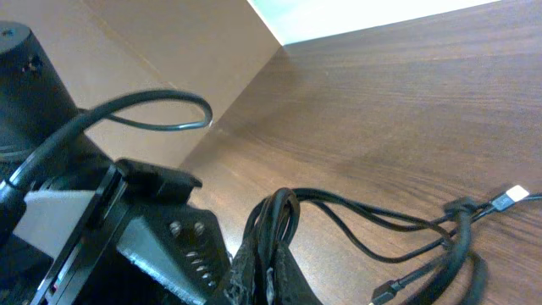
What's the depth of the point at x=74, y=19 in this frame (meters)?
0.737 m.
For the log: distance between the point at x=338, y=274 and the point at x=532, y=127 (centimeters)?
29.9 cm.
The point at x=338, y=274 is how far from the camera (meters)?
0.368 m.
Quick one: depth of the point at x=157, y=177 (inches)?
6.4 in.
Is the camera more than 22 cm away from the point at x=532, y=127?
Yes.
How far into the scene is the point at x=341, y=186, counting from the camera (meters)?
0.457 m.
